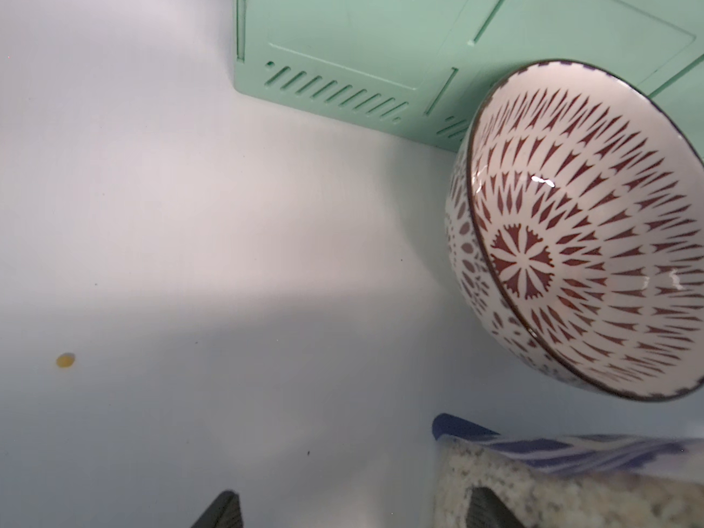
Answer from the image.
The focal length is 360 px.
The small round patterned ceramic bowl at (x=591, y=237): left or right of the hand?
Answer: Right
Along the gripper frame's vertical axis, how far is the small round patterned ceramic bowl from where the gripper points? No need to be exact. Spell it out.
Answer: Three centimetres up
What's the approach distance from the fingertips to the small round patterned ceramic bowl? No need to be exact. Spell it out.
Answer: Nine centimetres
